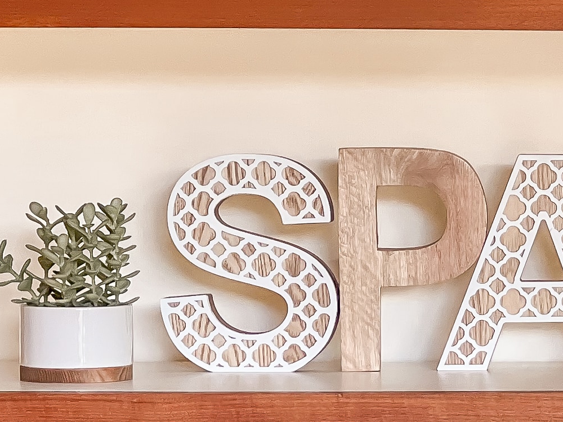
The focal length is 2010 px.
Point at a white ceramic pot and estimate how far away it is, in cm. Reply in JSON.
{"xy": [76, 344], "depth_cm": 173.6}
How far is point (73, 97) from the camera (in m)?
1.939
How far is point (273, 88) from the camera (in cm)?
192.9
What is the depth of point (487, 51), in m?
1.920
